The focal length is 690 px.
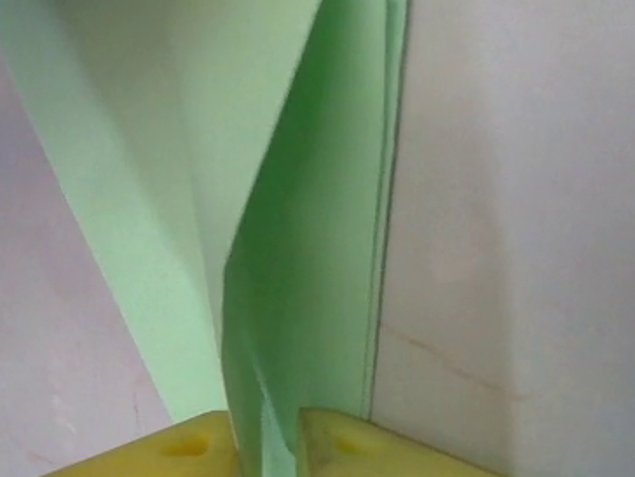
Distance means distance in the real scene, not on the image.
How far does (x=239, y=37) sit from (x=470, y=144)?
0.120 feet

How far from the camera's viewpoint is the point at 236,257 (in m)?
0.101

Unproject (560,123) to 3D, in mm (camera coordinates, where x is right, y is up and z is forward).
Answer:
(23, 11, 66)

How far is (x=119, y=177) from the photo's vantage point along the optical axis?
0.118 metres

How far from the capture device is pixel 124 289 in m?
0.123

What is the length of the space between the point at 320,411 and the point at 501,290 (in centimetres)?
3.0

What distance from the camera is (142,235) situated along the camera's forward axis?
0.381 ft

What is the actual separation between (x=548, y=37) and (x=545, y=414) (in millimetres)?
38

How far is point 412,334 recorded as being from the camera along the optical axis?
0.271ft

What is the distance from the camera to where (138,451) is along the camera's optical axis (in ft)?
0.255

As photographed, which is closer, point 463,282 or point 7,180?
point 463,282

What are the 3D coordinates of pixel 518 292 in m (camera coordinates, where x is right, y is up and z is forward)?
(0.021, -0.005, 0.073)

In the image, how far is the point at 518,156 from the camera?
69 millimetres

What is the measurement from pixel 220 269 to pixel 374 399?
0.101 feet

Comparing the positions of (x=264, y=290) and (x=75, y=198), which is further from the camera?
(x=75, y=198)

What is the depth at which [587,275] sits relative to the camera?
0.222ft

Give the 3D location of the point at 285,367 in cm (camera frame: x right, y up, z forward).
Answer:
(-0.5, -1.8, 9.8)

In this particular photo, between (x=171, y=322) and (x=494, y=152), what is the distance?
6.6 cm

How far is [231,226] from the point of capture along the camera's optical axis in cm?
10.0

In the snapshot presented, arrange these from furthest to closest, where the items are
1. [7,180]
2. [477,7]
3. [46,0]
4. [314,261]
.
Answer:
[7,180]
[46,0]
[314,261]
[477,7]

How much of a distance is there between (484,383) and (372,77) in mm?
36

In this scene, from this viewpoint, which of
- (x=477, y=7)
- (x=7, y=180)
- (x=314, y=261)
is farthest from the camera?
(x=7, y=180)

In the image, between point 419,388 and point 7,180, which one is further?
point 7,180
